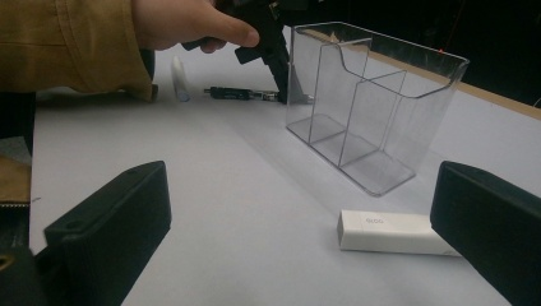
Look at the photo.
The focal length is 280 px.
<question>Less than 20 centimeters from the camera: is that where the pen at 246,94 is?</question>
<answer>No.</answer>
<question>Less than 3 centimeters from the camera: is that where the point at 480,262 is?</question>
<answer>No.</answer>
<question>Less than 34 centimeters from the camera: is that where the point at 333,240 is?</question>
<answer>Yes.</answer>
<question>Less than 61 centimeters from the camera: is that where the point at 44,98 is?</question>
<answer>Yes.</answer>
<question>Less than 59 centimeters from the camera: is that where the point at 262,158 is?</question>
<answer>Yes.</answer>
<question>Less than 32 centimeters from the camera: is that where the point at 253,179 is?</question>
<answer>Yes.</answer>
